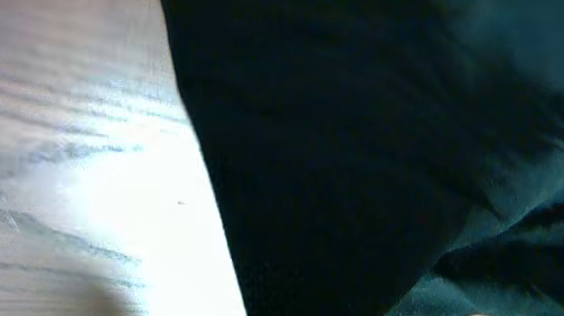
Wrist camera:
Q1. What's the camera's distance to the spot at pixel [186, 289]?
A1. About 224 mm

Q2. What's the camera's distance to the spot at pixel [193, 78]?
A2. About 186 mm

Q3. What's the camera's distance to the spot at pixel [481, 113]?
A3. About 225 mm

